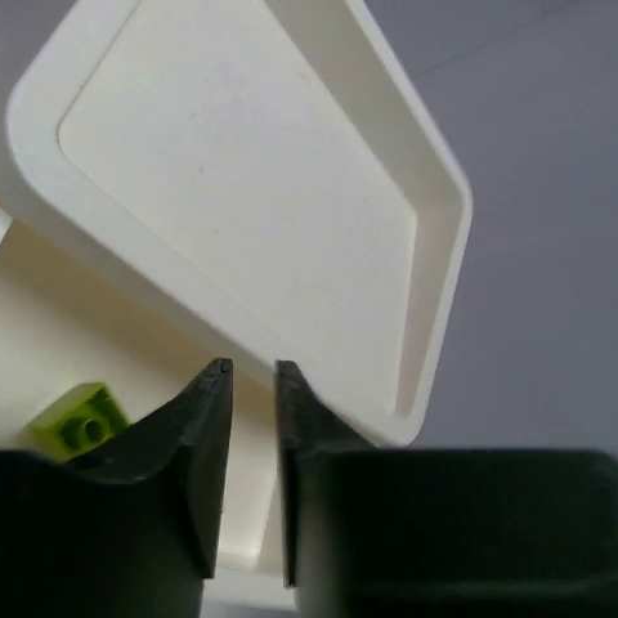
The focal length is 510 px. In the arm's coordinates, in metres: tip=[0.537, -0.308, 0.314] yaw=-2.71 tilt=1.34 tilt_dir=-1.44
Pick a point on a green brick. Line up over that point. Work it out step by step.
Green brick: pixel (84, 419)
Where the gripper would land: (57, 402)
Error right in the image ≈ 0.009 m
Error up in the image ≈ -0.006 m
Image right, in the arm's axes = (cos(yaw), sin(yaw)) = (cos(-2.71), sin(-2.71)) = (-0.908, -0.418)
Image up, in the arm's axes = (-sin(yaw), cos(yaw)) = (0.418, -0.908)
Move = error right × image right + error up × image up = 0.009 × (-0.908, -0.418) + (-0.006) × (0.418, -0.908) = (-0.011, 0.002) m
Goal = tip + move = (0.537, -0.308) + (-0.011, 0.002) = (0.526, -0.306) m
Distance to move = √((-0.011)² + 0.002²) = 0.011 m
Lined up already (within 0.02 m)? 0.011 < 0.02, so yes
